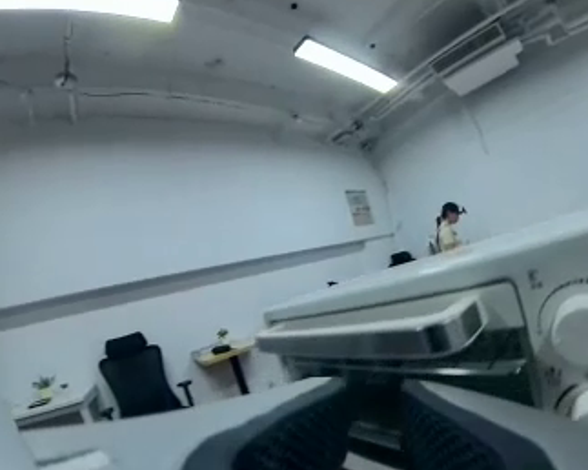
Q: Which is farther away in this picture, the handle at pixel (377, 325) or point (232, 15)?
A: point (232, 15)
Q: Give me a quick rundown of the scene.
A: The view is a wide-angle shot of a white-walled room with strip lights on the ceiling. A white appliance with a control panel and knobs is close up on the right, with dark gripper fingers in front of it. Further back there are an office chair, small tables with plants, and someone in a dark cap.
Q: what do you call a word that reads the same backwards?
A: A palindrome
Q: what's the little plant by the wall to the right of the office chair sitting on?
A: It's on a small wooden-topped table.
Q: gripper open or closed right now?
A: Looks nearly closed
